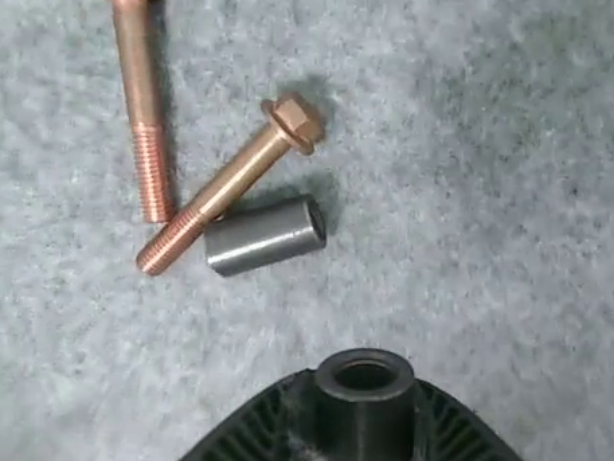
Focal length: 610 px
**Is the loose sleeve located at (268, 235) more than 4 centimeters in width? Format: JSON**
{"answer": false}

**Estimate, in the real 3D scene, the distance from the loose sleeve located at (268, 235) to the upright sleeve located at (363, 448). Answer in cm. Format: JSON**
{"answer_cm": 8.5}

**Give me the longest visible dimension of the loose sleeve located at (268, 235). Answer in cm. Format: JSON**
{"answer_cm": 3.7}

**Who's farther from the camera here, the loose sleeve located at (268, 235) or the upright sleeve located at (363, 448)? Format: JSON**
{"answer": "loose sleeve"}

